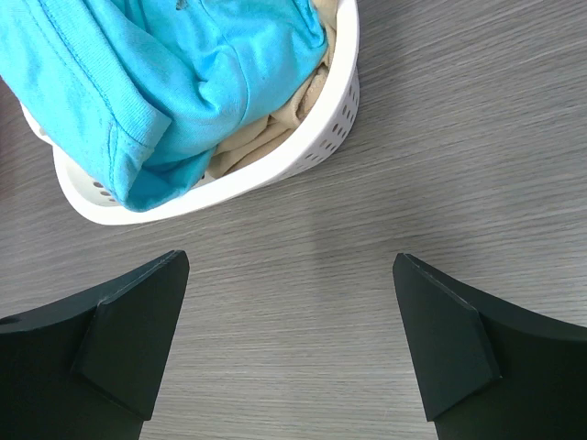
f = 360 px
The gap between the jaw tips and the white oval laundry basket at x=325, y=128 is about three inches.
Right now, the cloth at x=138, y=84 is four inches from the gripper tips.
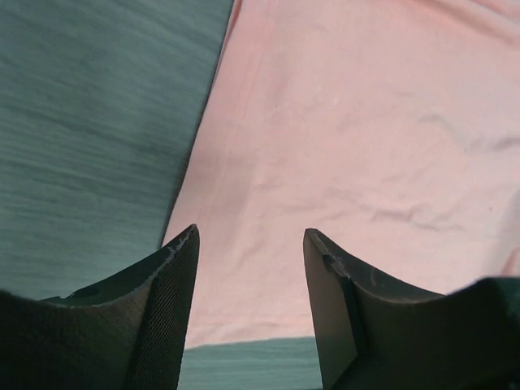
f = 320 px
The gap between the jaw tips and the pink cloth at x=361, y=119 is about six inches.
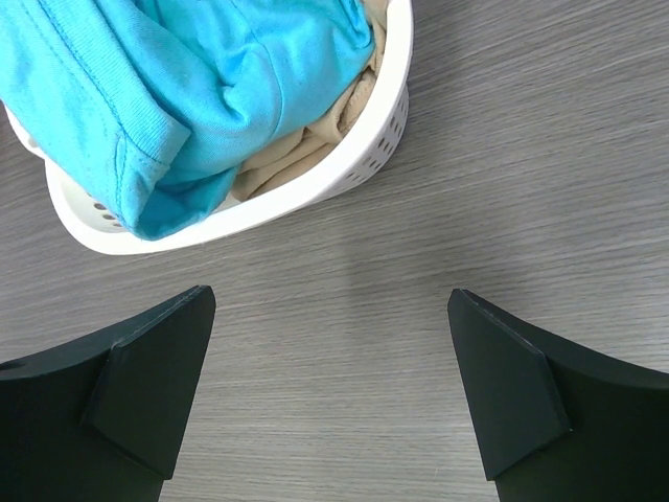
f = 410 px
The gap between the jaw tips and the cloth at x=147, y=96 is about four inches.
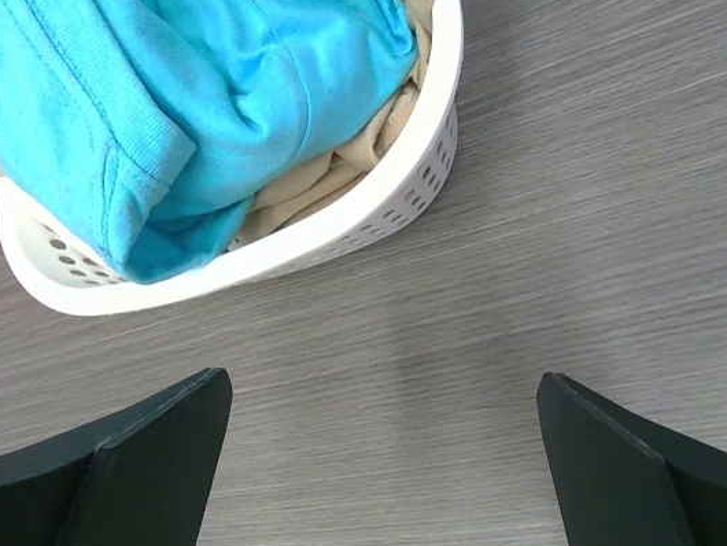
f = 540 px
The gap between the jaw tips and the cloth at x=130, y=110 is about four inches.
